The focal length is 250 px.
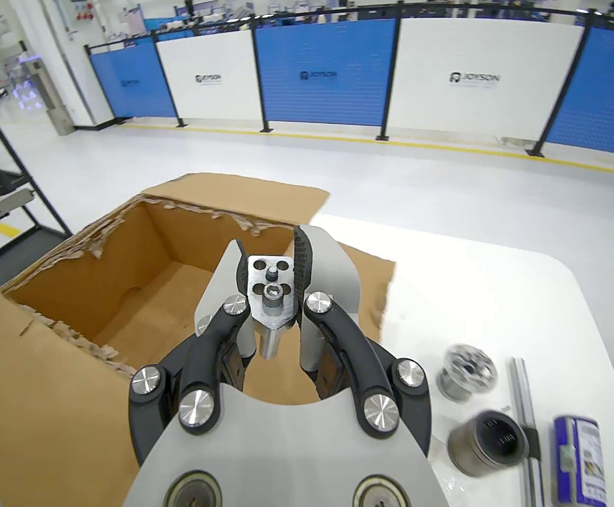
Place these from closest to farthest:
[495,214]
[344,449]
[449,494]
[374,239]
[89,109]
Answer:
1. [344,449]
2. [449,494]
3. [374,239]
4. [495,214]
5. [89,109]

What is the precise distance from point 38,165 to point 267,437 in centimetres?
429.2

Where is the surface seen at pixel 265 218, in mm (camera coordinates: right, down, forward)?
(-61, -44, 345)

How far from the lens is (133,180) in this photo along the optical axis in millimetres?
2314

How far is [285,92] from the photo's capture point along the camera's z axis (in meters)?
2.754

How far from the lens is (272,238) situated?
0.355m

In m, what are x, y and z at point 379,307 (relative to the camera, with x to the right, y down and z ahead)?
(0.072, 0.059, 0.272)

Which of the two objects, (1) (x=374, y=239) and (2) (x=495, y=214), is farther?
(2) (x=495, y=214)

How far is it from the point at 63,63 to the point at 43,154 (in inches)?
49.81

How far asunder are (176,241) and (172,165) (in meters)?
2.529

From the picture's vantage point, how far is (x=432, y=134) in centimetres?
264.1

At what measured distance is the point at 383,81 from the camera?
7.898ft

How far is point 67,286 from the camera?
1.101ft

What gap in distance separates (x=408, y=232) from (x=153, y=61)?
13.136 feet

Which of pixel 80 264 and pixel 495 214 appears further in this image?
pixel 495 214

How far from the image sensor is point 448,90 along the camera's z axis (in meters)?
2.298

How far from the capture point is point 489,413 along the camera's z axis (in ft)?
0.845
